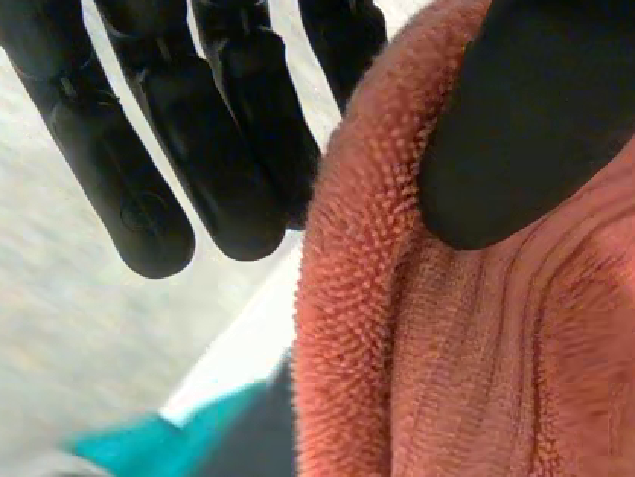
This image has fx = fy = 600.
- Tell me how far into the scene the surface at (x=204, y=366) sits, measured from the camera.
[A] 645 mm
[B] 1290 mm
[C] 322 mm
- [A] 645 mm
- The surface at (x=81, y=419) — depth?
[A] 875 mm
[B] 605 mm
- [B] 605 mm
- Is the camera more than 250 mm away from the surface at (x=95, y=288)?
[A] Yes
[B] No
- [A] Yes
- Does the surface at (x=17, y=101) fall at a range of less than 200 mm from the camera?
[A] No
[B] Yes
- [A] No
